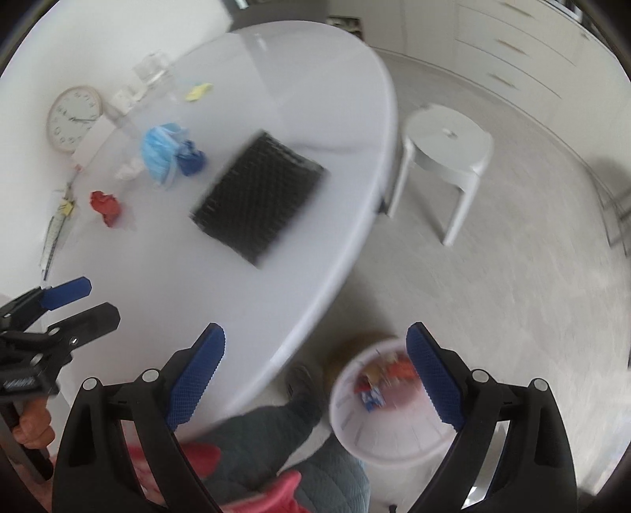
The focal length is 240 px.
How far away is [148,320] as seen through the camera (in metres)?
0.246

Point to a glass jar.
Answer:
[154,70]

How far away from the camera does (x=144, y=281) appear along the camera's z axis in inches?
10.46

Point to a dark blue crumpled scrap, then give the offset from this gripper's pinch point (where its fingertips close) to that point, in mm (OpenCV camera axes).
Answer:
[191,158], offset (-165, -174, 148)

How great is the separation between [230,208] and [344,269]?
12.7 centimetres

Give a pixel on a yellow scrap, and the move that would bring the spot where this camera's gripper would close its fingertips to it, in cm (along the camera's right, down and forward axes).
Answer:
(199, 91), offset (-23.9, -38.7, 24.6)

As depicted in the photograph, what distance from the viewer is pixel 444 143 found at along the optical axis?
0.576 meters

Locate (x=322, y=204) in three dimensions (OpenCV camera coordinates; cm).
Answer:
(0.8, -5.4, 23.1)

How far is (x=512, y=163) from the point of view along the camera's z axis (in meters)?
0.924

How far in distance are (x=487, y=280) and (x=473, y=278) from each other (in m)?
0.073

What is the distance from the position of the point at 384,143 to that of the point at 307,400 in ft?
3.000

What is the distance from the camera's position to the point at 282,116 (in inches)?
11.37

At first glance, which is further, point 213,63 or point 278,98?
point 213,63

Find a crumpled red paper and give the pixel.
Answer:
(105, 207)

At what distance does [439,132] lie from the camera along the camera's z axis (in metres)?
0.588

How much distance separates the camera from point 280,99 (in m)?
0.305

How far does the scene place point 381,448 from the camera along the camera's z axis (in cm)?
36.6

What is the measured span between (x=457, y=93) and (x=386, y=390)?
1.746 m

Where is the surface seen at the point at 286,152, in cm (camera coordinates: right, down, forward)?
(-2.7, -10.9, 22.8)

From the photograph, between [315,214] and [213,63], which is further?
[213,63]

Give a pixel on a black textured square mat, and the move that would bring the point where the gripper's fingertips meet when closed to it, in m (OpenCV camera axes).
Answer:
[258,193], offset (-0.055, -0.101, 0.097)

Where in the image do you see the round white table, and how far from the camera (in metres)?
(315,118), 0.272 metres

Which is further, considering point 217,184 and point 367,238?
point 367,238
